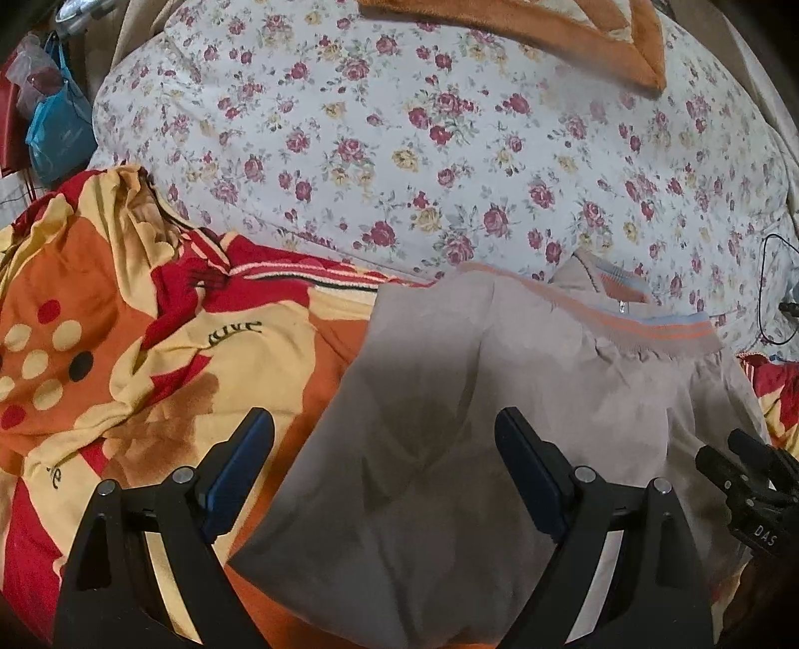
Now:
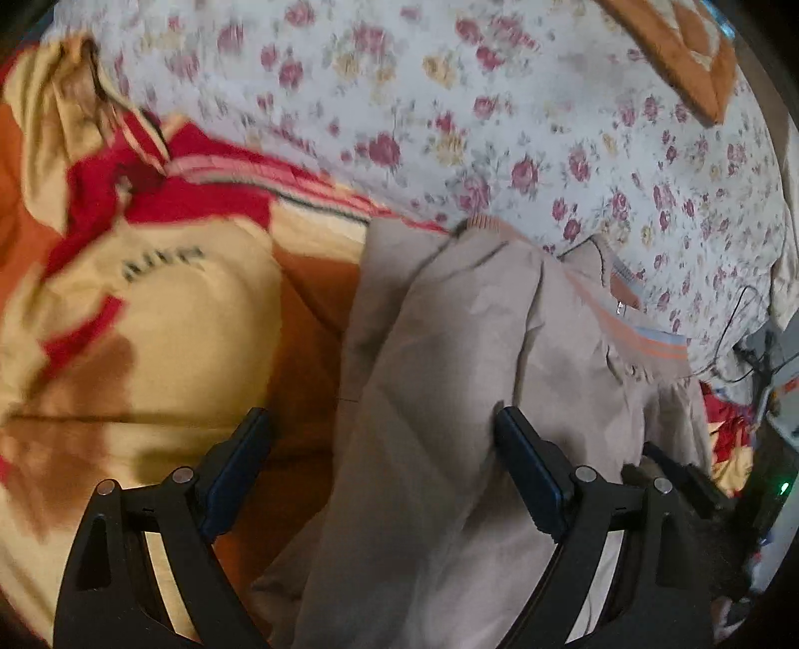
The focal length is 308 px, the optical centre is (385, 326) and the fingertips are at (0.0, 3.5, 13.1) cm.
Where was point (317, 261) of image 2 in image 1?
[343, 322]
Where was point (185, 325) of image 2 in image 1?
[251, 366]
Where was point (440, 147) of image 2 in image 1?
[421, 220]
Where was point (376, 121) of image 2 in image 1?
[371, 213]
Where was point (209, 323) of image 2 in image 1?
[267, 364]
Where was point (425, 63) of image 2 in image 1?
[394, 157]
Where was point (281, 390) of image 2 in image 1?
[317, 406]
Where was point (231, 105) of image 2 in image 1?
[267, 221]
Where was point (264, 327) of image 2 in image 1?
[305, 365]
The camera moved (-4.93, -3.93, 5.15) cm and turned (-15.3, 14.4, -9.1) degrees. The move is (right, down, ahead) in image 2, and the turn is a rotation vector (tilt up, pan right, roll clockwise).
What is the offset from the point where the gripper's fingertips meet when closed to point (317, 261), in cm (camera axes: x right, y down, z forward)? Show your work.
In image 1: (343, 322)
Lens distortion: small
With the camera's turn undone = (343, 322) rotated by (15.3, -14.4, 9.1) degrees = (264, 220)
Disparity in x = 264 - 317 = -53 px
Pixels from centre = 264 - 385 = -121 px
Depth = (focal length * move right - pixels from centre * move ahead) / disparity = (308 * (-4.93) - (-121) * 5.15) / (-53) = (-1518.44 - (-623.15)) / (-53) = -895.29 / (-53) = 16.9 cm
Right of the camera: about -3.8 cm
Down from the camera: about -3.7 cm
From the fingertips = (right, down, depth) - fingertips = (-3.8, -3.7, 16.9) - (0.0, 3.5, 13.1) = (-3.8, -7.2, 3.8) cm
Would the fingertips close on that exact spot? no
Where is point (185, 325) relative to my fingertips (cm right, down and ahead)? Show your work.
In image 1: (251, 366)
Lens distortion: large, but it has little effect on this depth
With the camera's turn undone = (251, 366) rotated by (15.3, -14.4, 9.1) degrees = (144, 250)
Disparity in y = 250 - 325 = -75 px
Pixels from centre = 250 - 326 = -76 px
Depth = (focal length * move down - pixels from centre * move ahead) / disparity = (308 * (-3.93) - (-76) * 5.15) / (-75) = (-1210.44 - (-391.4)) / (-75) = -819.04 / (-75) = 10.9 cm
Right of the camera: about -8.3 cm
Down from the camera: about 0.0 cm
From the fingertips = (right, down, depth) - fingertips = (-8.3, 0.0, 10.9) - (0.0, 3.5, 13.1) = (-8.3, -3.5, -2.2) cm
Would the fingertips close on that exact spot? no
